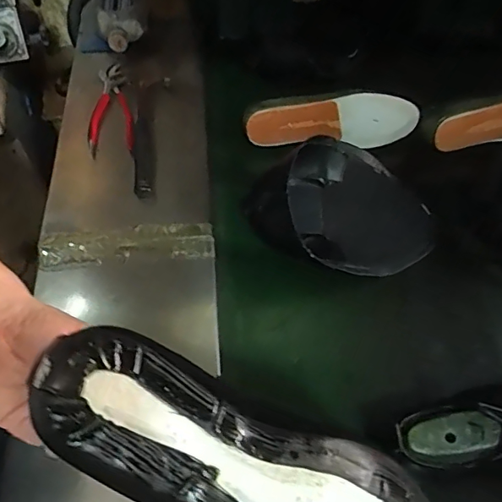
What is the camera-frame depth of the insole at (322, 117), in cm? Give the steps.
Opposite edges: (245, 121), (419, 121)
Actual size across the line of sight ≈ 25.5 cm
Apparent size = 419 − 245 = 174 px
Focal length ≈ 490 px
Distance from the camera = focal length × actual size / apparent size = 490 × 25.5 / 174 = 71.8 cm
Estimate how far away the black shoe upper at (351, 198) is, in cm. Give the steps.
Opposite edges: (289, 212), (429, 212)
Actual size across the line of sight ≈ 18.5 cm
Apparent size = 429 − 289 = 140 px
Distance from the camera = focal length × actual size / apparent size = 490 × 18.5 / 140 = 64.8 cm
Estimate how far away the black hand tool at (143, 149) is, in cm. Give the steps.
Opposite edges: (142, 87), (145, 198)
Actual size across the line of sight ≈ 16.2 cm
Apparent size = √((145 − 142)² + (198 − 87)²) = 111 px
Distance from the camera = focal length × actual size / apparent size = 490 × 16.2 / 111 = 71.5 cm
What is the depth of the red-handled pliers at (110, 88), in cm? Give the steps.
Opposite edges: (118, 64), (94, 158)
Actual size across the line of sight ≈ 14.8 cm
Apparent size = √((118 − 94)² + (158 − 64)²) = 97 px
Distance from the camera = focal length × actual size / apparent size = 490 × 14.8 / 97 = 74.8 cm
